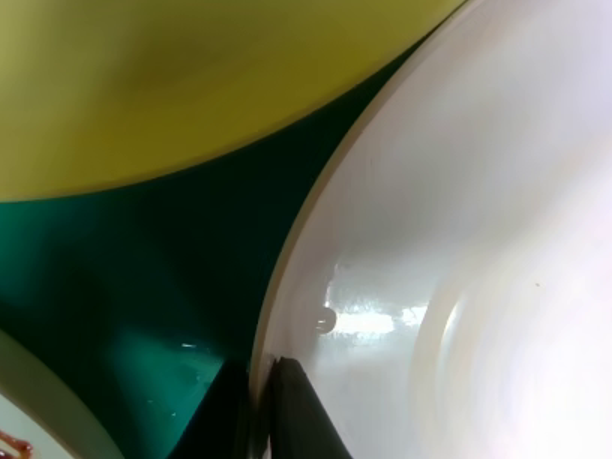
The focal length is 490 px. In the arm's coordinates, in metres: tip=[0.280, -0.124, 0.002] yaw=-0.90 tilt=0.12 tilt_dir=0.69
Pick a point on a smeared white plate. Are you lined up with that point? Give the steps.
Smeared white plate: pixel (503, 300)
Spot straight below the gripper: (256, 360)
Offset right in the image ≈ 0.051 m
Offset up in the image ≈ 0.013 m
Image right, in the arm's axes = (cos(yaw), sin(yaw)) = (cos(-0.90), sin(-0.90)) = (0.622, -0.783)
Image up, in the arm's axes = (-sin(yaw), cos(yaw)) = (0.783, 0.622)
Move = offset right * image right + offset up * image up = 0.051 * (0.622, -0.783) + 0.013 * (0.783, 0.622) = (0.042, -0.032) m
Goal = tip + move = (0.280, -0.124) + (0.042, -0.032) = (0.322, -0.156) m
Length of the move = sqrt(0.042^2 + (-0.032)^2) = 0.053 m
Lined up (within 0.02 m)? 0.053 >= 0.02, so no
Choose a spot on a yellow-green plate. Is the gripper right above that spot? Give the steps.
Yellow-green plate: pixel (9, 68)
Spot straight below the gripper: (256, 360)
Offset right in the image ≈ -0.041 m
Offset up in the image ≈ 0.058 m
Image right, in the arm's axes = (cos(yaw), sin(yaw)) = (cos(-0.90), sin(-0.90)) = (0.622, -0.783)
Image up, in the arm's axes = (-sin(yaw), cos(yaw)) = (0.783, 0.622)
Move = offset right * image right + offset up * image up = -0.041 * (0.622, -0.783) + 0.058 * (0.783, 0.622) = (0.020, 0.068) m
Goal = tip + move = (0.280, -0.124) + (0.020, 0.068) = (0.300, -0.056) m
Length of the move = sqrt(0.020^2 + 0.068^2) = 0.071 m
Lined up (within 0.02 m)? 0.071 >= 0.02, so no
